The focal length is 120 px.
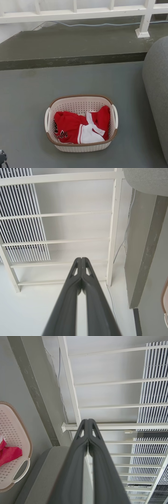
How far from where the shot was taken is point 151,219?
2.135 feet

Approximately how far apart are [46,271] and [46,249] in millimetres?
258

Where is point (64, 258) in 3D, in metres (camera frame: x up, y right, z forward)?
(-0.067, -0.193, 1.112)

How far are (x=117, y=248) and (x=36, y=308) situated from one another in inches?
36.00

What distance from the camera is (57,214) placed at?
74.2cm

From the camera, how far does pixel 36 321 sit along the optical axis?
945 millimetres

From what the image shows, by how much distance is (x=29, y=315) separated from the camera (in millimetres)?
956

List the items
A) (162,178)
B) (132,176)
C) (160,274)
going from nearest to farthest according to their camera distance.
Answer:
1. (162,178)
2. (132,176)
3. (160,274)

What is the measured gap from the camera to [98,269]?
1085 mm

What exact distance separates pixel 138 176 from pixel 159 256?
567mm

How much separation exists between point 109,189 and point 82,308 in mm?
990

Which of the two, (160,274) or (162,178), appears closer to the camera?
(162,178)

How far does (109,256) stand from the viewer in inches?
35.76

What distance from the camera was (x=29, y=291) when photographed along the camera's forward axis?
1.015m

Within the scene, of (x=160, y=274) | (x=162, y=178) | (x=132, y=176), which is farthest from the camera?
(x=160, y=274)

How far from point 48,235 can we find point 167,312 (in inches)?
38.24

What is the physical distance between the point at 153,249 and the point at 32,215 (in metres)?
0.812

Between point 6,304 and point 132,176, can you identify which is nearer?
point 132,176

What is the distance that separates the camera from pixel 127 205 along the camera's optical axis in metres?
0.942

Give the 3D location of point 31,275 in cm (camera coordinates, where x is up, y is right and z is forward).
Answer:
(-22.3, -48.2, 104.3)

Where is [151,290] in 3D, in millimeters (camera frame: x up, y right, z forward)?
(-268, 471, 809)

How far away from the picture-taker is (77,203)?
37.06 inches

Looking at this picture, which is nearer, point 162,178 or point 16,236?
point 162,178
